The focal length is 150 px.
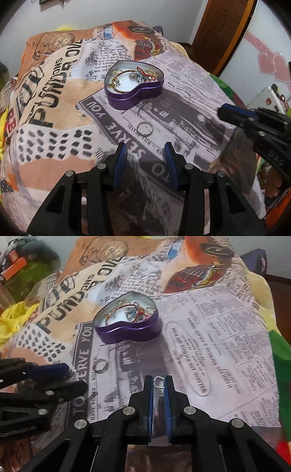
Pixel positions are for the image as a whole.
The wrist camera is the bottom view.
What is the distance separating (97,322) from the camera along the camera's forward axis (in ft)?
0.742

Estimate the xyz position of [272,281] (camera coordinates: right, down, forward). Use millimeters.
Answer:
(1403, -780, 1127)

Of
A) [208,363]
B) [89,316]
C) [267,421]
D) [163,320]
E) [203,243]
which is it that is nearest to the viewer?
[267,421]

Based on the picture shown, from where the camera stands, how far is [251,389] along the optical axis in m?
0.135

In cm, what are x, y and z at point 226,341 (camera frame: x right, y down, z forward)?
(10.8, -1.6, 18.7)

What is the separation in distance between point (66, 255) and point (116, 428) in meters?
1.816

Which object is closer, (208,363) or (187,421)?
(187,421)

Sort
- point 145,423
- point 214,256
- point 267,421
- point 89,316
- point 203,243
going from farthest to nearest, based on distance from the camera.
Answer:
point 203,243 > point 214,256 > point 89,316 > point 267,421 > point 145,423

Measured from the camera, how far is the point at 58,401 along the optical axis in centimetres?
12.2

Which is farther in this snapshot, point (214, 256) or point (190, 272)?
point (214, 256)

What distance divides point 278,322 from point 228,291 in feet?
3.502

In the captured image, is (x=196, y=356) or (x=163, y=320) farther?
(x=163, y=320)

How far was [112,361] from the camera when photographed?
20.2 cm

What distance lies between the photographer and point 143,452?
121 millimetres

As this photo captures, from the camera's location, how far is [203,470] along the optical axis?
42 mm

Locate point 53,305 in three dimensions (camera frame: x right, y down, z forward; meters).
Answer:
(-0.209, -0.104, 0.291)

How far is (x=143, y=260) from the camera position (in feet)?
1.135

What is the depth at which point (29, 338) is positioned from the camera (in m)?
0.224

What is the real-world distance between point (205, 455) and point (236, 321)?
21.3 cm

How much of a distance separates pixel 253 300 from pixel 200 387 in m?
0.240

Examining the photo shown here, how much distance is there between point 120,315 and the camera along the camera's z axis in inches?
9.32

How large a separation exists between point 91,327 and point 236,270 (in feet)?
1.296

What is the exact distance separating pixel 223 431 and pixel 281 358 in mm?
179
